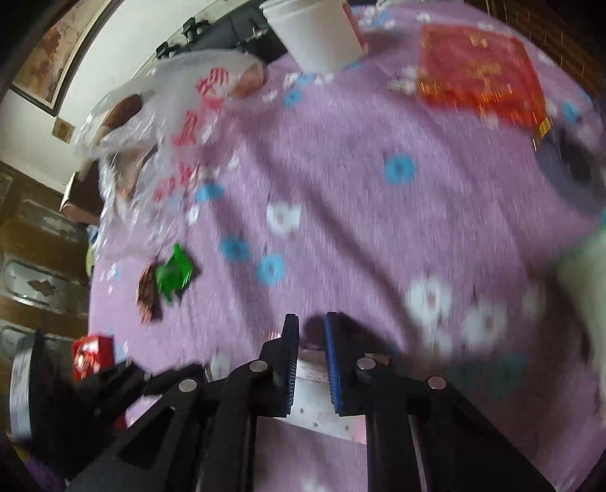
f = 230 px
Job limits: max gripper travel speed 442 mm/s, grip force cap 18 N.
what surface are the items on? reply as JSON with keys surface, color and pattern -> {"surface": "cloth", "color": "purple", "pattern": "blue and white flowers"}
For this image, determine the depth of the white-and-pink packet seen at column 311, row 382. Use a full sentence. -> The depth of the white-and-pink packet seen at column 311, row 382 is 11.0 cm.
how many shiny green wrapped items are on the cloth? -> Just one
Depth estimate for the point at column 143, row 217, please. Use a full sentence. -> The camera depth at the point at column 143, row 217 is 20.5 cm.
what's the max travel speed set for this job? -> The max gripper travel speed is 442 mm/s.
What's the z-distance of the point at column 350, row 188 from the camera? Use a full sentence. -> In this image, the depth of the point at column 350, row 188 is roughly 13.9 cm.
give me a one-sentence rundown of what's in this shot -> A two-jaw black gripper is over a purple floral cloth with a whitish packet between its jaws, and around it are a white cup or tub, a clear plastic bag with red print, a red-orange see-through packet and some small wrapped items.
